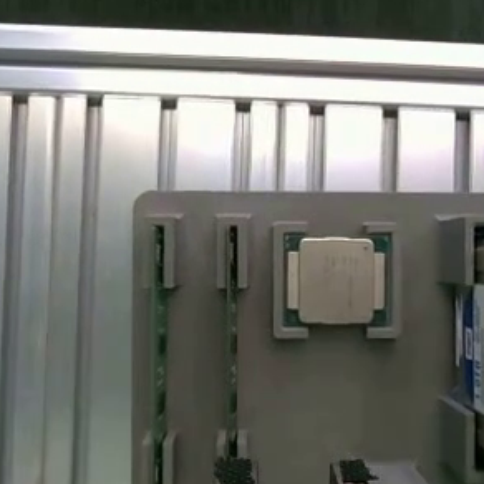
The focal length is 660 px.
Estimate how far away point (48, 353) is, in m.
0.344
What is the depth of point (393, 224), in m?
0.334
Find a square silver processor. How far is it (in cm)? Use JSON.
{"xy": [335, 275], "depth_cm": 32.9}
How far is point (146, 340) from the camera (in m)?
0.340
